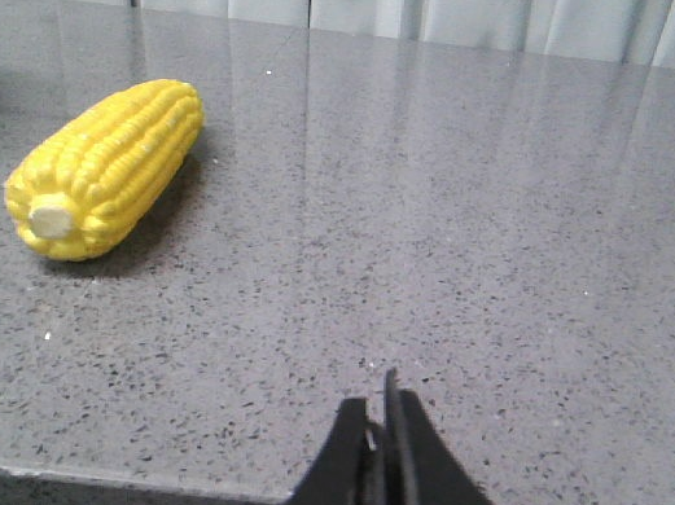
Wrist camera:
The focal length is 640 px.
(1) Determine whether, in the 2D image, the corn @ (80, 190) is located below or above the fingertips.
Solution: Above.
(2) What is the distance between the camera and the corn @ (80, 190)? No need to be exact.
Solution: 25 cm.
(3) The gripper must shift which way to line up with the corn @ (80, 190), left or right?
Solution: Left.
